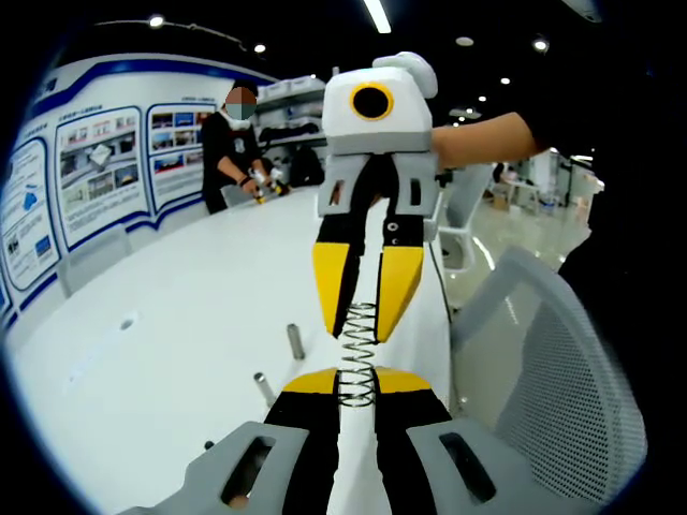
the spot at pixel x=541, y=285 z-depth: 18.6cm.
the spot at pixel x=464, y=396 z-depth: 22.5cm.
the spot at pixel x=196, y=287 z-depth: 44.3cm.
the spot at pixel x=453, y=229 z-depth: 93.8cm.
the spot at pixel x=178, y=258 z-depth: 59.6cm.
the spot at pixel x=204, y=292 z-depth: 42.4cm.
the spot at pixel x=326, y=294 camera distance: 11.1cm.
